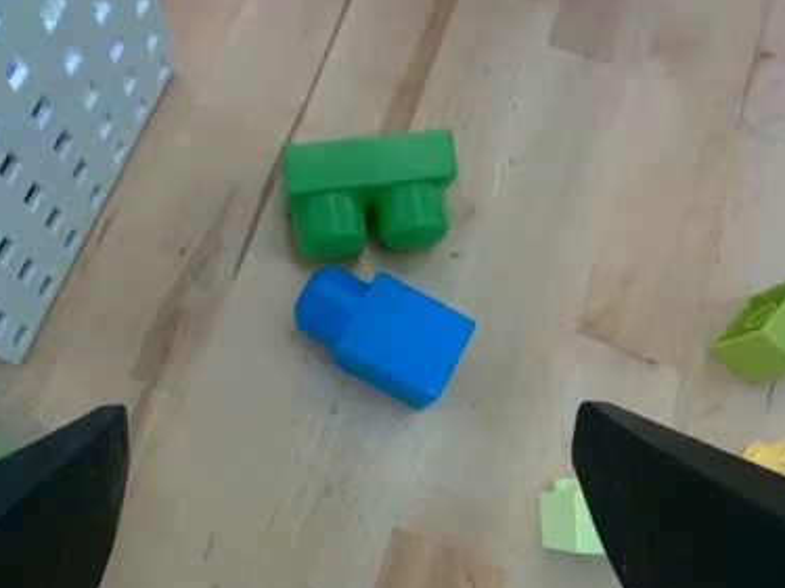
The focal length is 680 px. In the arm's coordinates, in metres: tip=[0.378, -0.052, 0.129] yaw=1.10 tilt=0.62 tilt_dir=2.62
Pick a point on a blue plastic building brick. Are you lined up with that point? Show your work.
Blue plastic building brick: pixel (386, 333)
Spot straight below the gripper: (312, 467)
Offset right in the picture ≈ 0.024 m
Offset up in the picture ≈ 0.043 m
Picture right, in the arm's axes = (cos(yaw), sin(yaw)) = (cos(1.10), sin(1.10)) = (0.454, 0.891)
Picture up, in the arm's axes = (-sin(yaw), cos(yaw)) = (-0.891, 0.454)
Move = offset right · picture right + offset up · picture up = 0.024 · (0.454, 0.891) + 0.043 · (-0.891, 0.454) = (-0.027, 0.041) m
New position = tip + move = (0.378, -0.052) + (-0.027, 0.041) = (0.351, -0.011) m
Length of the move = √((-0.027)² + 0.041²) = 0.049 m
Lined up (within 0.02 m)? 0.049 ≥ 0.02, so no
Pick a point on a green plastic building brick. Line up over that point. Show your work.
Green plastic building brick: pixel (369, 189)
Spot straight below the gripper: (312, 467)
Offset right in the picture ≈ 0.020 m
Offset up in the picture ≈ 0.097 m
Picture right, in the arm's axes = (cos(yaw), sin(yaw)) = (cos(1.10), sin(1.10)) = (0.454, 0.891)
Picture up, in the arm's axes = (-sin(yaw), cos(yaw)) = (-0.891, 0.454)
Move = offset right · picture right + offset up · picture up = 0.020 · (0.454, 0.891) + 0.097 · (-0.891, 0.454) = (-0.077, 0.062) m
New position = tip + move = (0.378, -0.052) + (-0.077, 0.062) = (0.301, 0.010) m
Length of the move = √((-0.077)² + 0.062²) = 0.099 m
Already lined up (within 0.02 m)? 0.099 ≥ 0.02, so no
